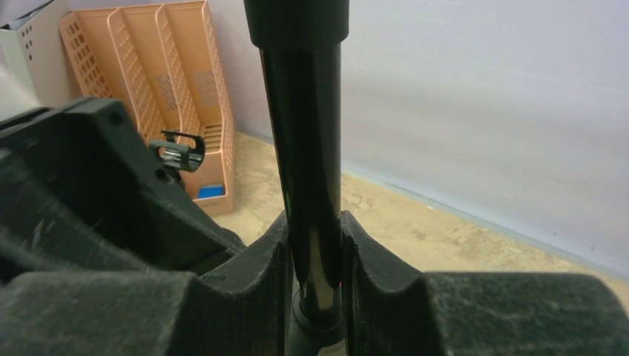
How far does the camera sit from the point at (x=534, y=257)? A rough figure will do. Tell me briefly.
I'd say 474 millimetres.
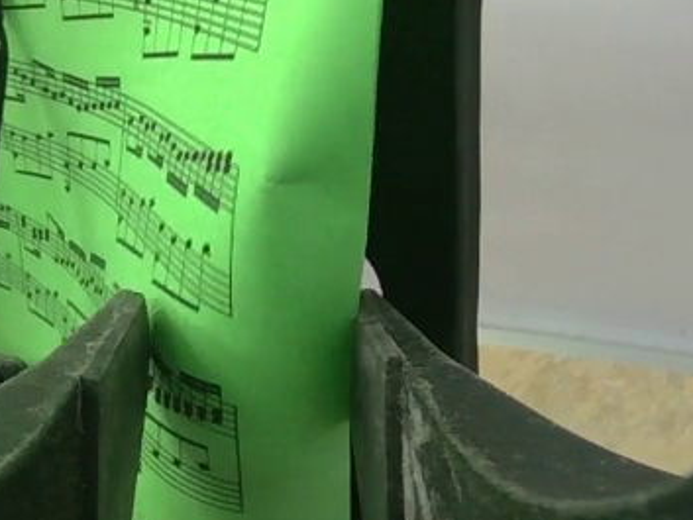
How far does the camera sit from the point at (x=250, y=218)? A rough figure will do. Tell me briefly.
I'd say 127 millimetres.
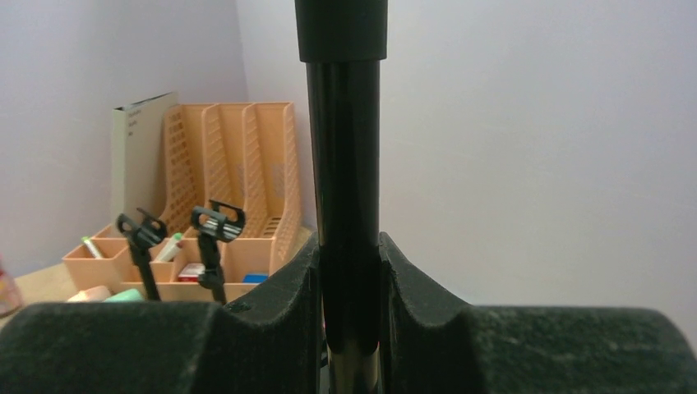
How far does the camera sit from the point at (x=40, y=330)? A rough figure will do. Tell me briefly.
I'd say 33 millimetres.
